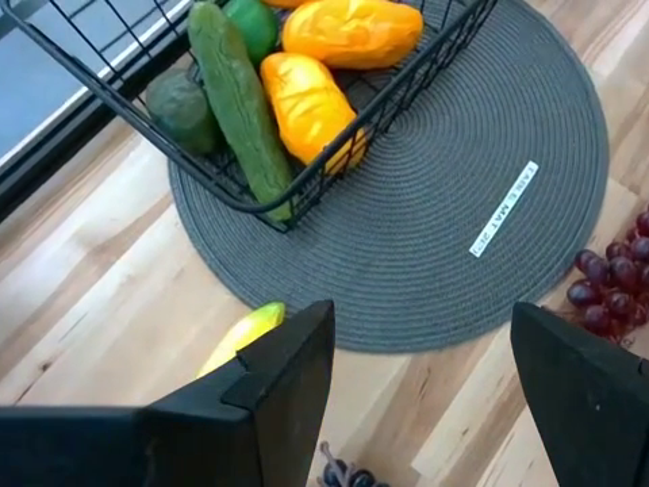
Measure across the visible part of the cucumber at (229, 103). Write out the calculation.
Real size ≈ 4.1 cm
Opposite edges: (211, 110), (263, 91)
Apparent size = √((263 − 211)² + (110 − 91)²) = 55 px
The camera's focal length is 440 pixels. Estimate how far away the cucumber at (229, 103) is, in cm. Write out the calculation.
Distance from the camera = focal length × real size ÷ apparent size = 440 × 4.1 ÷ 55 = 32.8 cm
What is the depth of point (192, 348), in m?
0.318
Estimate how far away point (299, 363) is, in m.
0.076
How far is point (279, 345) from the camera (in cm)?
7.9
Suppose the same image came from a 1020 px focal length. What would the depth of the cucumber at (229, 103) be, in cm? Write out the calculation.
Distance from the camera = focal length × real size ÷ apparent size = 1020 × 4.1 ÷ 55 = 76.0 cm
